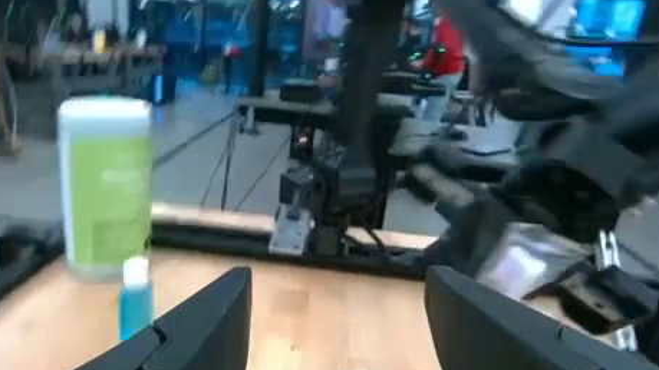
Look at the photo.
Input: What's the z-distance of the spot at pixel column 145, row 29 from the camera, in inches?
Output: Its depth is about 214.5 inches.
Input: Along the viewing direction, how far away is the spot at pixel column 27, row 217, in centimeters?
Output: Estimated at 261.9 centimeters.
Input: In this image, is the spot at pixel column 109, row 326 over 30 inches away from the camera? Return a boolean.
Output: false
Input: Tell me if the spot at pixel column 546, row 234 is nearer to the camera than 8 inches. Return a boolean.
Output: false
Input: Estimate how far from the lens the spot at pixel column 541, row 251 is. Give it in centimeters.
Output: Close to 31.1 centimeters.
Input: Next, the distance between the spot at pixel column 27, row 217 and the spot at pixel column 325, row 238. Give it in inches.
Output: Close to 104.1 inches.
